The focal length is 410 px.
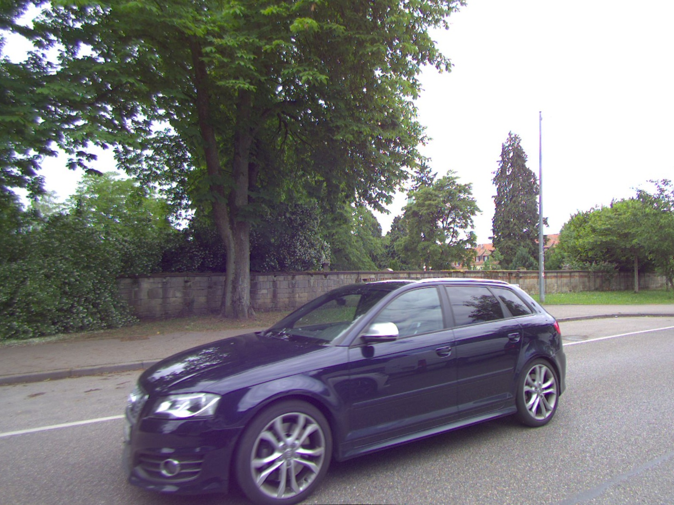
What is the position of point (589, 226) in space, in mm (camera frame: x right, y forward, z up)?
(18628, 29861, 1864)

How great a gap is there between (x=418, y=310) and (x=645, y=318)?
1166 cm

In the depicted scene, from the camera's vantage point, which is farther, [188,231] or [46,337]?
[188,231]

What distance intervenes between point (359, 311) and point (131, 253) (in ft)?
36.8

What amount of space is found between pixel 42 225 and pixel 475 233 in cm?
5622

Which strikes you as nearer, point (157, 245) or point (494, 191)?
point (157, 245)

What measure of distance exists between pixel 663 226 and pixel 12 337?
25183 millimetres

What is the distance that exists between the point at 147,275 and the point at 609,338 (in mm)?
12644

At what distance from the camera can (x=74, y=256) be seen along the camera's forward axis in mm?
10451

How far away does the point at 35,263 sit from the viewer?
31.3 feet

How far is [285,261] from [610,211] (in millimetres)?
26139

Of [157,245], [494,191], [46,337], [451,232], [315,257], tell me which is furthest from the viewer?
[451,232]

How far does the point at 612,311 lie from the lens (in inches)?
574

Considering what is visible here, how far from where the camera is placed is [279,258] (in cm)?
1607

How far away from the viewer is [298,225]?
15434 mm

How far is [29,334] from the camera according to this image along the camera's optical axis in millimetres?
9466

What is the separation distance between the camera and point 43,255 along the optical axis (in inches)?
389

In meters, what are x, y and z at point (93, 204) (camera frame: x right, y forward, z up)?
(-30.13, 52.83, 5.75)

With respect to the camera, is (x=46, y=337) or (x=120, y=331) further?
(x=120, y=331)

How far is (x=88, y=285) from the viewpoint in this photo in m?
10.7

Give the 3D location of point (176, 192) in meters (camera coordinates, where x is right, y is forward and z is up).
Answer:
(-6.31, 16.64, 2.27)

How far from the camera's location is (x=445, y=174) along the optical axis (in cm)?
5464

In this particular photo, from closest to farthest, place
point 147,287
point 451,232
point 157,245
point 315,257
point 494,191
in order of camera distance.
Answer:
point 147,287, point 157,245, point 315,257, point 494,191, point 451,232
